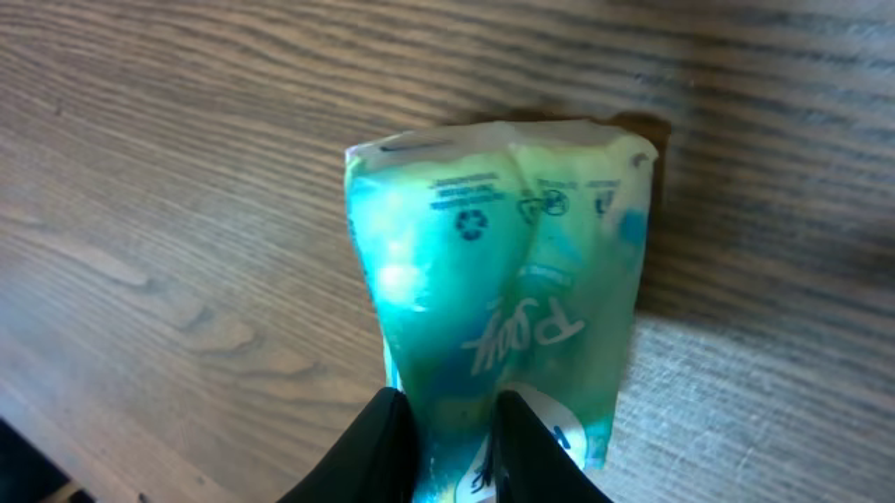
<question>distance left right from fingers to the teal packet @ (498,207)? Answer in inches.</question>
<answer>0.3 inches to the right</answer>
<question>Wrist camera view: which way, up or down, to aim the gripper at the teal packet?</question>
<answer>up</answer>
